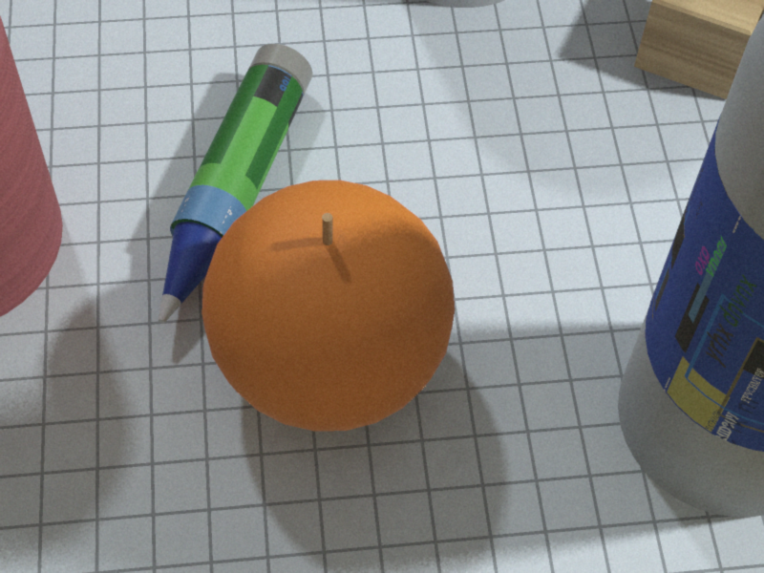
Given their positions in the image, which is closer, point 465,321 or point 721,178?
point 721,178

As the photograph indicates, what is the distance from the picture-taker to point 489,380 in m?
0.377

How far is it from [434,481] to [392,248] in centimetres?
6.9

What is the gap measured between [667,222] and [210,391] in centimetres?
14.5

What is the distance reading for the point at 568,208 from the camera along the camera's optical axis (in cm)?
40.8

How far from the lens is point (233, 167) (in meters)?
0.390

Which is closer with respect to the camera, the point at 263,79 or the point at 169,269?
the point at 169,269

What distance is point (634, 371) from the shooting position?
1.154ft

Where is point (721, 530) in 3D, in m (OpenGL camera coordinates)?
(0.089, -0.064, -0.355)

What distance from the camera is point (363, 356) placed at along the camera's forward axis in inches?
12.77

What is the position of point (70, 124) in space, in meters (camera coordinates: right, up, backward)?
(-0.097, 0.050, -0.421)

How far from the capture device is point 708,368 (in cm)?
30.8

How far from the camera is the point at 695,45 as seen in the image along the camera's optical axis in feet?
1.373

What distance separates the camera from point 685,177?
0.416 meters

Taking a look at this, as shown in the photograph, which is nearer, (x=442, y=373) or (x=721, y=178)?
(x=721, y=178)

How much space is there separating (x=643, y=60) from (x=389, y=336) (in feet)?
0.524

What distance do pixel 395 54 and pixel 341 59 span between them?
0.058 feet
